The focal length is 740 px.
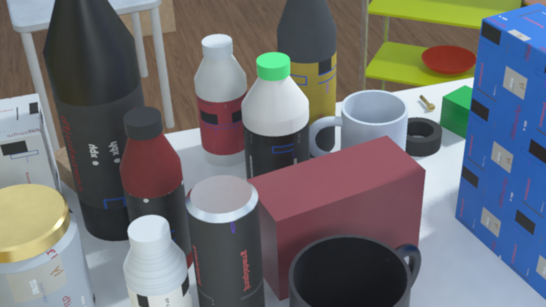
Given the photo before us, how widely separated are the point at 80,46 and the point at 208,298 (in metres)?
0.223

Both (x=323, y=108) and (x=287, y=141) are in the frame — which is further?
(x=323, y=108)

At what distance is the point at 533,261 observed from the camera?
2.018 feet

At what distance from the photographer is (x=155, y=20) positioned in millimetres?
2248

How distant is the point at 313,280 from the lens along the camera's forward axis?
0.584m

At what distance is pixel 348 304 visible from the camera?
61.2 cm

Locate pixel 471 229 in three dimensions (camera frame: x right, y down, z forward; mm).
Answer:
(184, 70, 685)

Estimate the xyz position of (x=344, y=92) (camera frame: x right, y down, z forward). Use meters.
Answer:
(0.254, -0.215, 2.619)

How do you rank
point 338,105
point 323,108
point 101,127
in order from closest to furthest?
point 101,127 → point 323,108 → point 338,105

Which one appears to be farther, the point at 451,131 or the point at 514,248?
the point at 451,131

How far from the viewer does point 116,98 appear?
0.615 meters

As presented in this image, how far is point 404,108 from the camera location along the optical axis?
2.407ft

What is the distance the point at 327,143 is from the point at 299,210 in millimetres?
219

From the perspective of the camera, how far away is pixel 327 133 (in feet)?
2.577

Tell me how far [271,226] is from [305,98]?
0.148 meters

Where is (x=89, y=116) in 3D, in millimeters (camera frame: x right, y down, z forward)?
(-153, -31, 616)

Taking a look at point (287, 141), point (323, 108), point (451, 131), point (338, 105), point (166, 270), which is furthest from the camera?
point (338, 105)

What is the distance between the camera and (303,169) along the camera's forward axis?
0.630 metres

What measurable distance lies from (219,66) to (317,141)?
0.136 metres

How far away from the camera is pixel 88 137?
2.062ft

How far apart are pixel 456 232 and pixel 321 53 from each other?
21.5 cm

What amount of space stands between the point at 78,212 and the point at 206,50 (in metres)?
0.205
